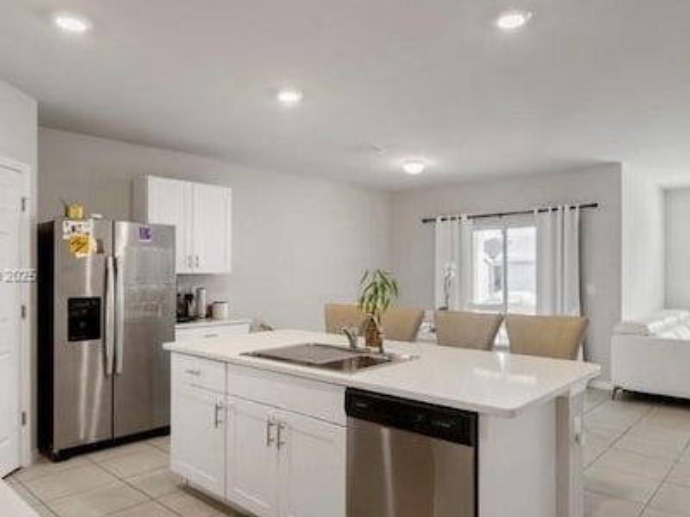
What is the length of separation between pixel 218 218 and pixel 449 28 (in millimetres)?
3196

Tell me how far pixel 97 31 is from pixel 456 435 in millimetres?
2572

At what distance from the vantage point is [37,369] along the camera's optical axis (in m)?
3.87

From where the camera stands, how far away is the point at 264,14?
2448 mm

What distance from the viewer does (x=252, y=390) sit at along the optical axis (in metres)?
2.60

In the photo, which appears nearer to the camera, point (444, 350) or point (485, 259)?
point (444, 350)

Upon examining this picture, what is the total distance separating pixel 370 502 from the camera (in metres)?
2.03

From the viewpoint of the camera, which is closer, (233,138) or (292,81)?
(292,81)

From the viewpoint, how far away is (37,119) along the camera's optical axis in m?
3.91

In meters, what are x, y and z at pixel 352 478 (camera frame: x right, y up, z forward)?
(0.04, -0.93, 2.09)

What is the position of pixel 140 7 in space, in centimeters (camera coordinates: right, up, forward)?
(-93, 115, 241)

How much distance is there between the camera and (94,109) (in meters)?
3.86

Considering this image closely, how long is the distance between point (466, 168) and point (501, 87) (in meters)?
2.63

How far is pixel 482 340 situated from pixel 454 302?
143 inches

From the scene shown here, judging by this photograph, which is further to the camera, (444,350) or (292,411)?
(444,350)

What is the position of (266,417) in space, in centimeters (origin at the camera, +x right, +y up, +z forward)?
(-38, -80, 251)

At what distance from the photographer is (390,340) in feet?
11.9

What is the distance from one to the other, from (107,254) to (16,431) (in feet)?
4.42

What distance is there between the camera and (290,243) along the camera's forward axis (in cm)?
629

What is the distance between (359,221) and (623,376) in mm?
3897

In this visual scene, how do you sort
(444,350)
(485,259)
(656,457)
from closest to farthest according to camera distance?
1. (444,350)
2. (656,457)
3. (485,259)

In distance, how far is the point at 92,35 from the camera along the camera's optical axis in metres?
2.69

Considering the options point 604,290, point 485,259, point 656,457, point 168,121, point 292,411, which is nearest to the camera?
point 292,411
